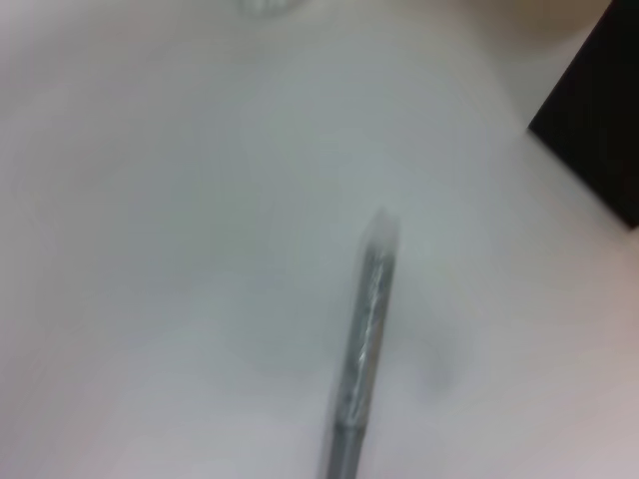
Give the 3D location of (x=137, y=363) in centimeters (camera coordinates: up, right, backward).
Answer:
(-5.4, -8.4, -27.0)

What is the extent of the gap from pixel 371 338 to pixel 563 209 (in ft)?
0.368

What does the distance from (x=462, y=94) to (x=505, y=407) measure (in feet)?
0.506

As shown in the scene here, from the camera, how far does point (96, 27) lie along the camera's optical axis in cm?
32.4

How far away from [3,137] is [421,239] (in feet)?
0.698

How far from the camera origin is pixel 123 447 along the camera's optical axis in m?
0.259

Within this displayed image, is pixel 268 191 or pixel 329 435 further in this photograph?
pixel 268 191

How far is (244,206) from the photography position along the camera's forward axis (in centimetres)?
29.2

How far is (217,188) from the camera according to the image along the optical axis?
0.967ft

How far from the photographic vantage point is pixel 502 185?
0.964 feet

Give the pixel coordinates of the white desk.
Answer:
[161,250]

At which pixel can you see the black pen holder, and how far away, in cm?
(599, 131), 25.2 cm

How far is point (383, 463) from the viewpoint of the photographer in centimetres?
25.6

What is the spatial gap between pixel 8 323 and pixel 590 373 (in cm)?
25.9

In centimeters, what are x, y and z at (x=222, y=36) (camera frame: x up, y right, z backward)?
(10.8, -5.5, -32.1)

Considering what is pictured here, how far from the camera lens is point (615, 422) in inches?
10.12

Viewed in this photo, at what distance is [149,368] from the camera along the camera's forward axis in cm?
26.9

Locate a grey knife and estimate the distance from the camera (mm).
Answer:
[364, 349], 263 mm
